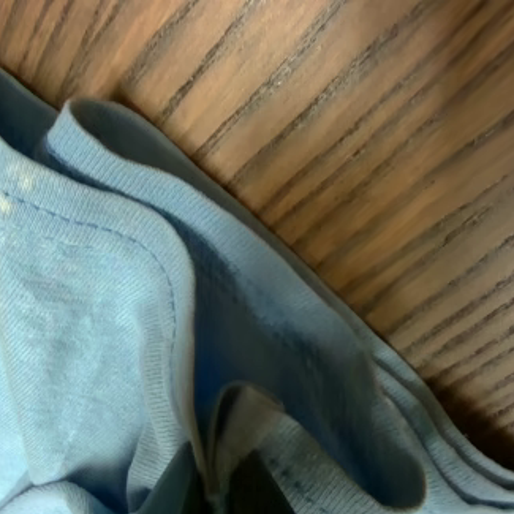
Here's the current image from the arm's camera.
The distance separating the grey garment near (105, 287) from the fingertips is 4 centimeters.
